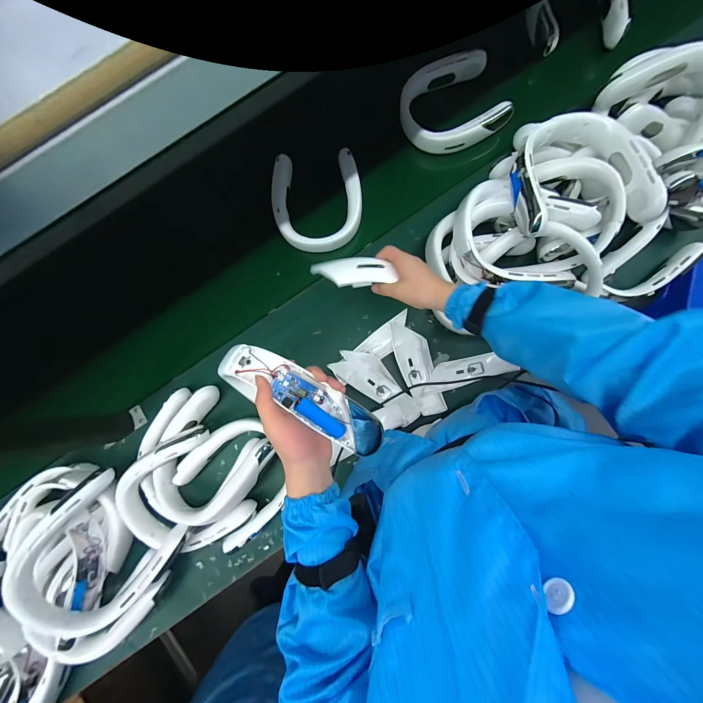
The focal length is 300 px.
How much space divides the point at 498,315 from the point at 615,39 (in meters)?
0.769

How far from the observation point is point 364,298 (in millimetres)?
618

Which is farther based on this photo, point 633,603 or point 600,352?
point 600,352

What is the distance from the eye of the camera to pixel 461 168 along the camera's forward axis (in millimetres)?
734

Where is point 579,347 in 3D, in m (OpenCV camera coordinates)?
(0.224, -0.004, 0.295)

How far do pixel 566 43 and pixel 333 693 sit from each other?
1163mm

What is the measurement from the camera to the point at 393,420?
1.813ft

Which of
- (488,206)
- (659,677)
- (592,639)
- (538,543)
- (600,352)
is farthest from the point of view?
(488,206)

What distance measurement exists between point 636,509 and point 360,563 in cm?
25.7

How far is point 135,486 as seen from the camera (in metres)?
0.544

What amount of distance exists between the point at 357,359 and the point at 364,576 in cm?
33.1

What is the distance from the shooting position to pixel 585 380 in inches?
11.77

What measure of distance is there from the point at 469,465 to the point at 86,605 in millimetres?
681

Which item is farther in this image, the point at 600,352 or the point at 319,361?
the point at 319,361

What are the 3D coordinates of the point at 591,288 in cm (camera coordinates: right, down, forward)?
(39.5, -10.3, 49.3)

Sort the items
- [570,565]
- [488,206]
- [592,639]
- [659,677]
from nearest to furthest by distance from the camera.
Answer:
[659,677], [592,639], [570,565], [488,206]

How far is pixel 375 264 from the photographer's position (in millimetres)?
458

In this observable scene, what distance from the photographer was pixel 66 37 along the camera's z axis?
0.244 meters

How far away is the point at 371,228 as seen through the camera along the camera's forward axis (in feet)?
2.983

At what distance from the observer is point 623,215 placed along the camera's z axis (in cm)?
48.4

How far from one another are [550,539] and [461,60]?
85.3cm

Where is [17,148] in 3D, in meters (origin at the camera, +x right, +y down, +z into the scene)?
(-0.199, -0.121, 0.179)

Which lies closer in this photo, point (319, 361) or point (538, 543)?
point (538, 543)
